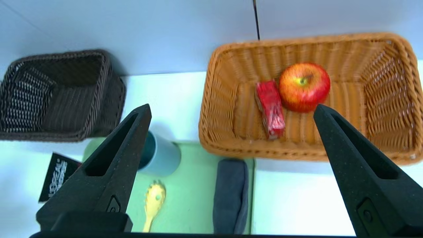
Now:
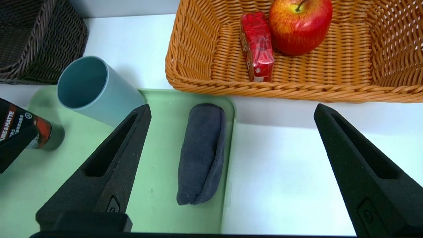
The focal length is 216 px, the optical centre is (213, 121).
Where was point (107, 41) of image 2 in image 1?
[143, 97]
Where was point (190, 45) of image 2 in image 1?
[216, 110]
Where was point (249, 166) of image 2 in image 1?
[270, 208]
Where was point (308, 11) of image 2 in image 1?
[310, 86]
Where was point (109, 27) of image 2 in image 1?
[143, 85]
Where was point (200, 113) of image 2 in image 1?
[227, 168]
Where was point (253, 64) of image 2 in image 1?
[269, 127]
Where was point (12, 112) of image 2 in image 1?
hidden
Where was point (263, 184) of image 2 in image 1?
[281, 223]
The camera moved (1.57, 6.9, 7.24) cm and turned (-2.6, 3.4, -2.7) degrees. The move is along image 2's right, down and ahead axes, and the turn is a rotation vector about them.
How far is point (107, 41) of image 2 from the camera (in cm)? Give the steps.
Match in image 1: (143, 97)
Lens distortion: small
Corrected for the turn = (143, 97) rotated by (2.6, -3.4, 2.7) degrees = (130, 83)
Disparity in y = 83 - 41 = 42 px
Pixels from centre = 83 - 121 = -38 px
Depth = (focal length * move down - pixels from centre * move ahead) / disparity = (216 * 6.9 - (-38) * 7.24) / 42 = (1490.4 - (-275.12)) / 42 = 1765.52 / 42 = 42.0 cm
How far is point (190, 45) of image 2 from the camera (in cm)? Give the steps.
Match in image 1: (216, 110)
Lens distortion: small
Corrected for the turn = (216, 110) rotated by (2.6, -3.4, 2.7) degrees = (204, 100)
Disparity in y = 100 - 45 = 55 px
Pixels from centre = 100 - 121 = -21 px
Depth = (focal length * move down - pixels from centre * move ahead) / disparity = (216 * 6.9 - (-21) * 7.24) / 55 = (1490.4 - (-152.04)) / 55 = 1642.44 / 55 = 29.9 cm
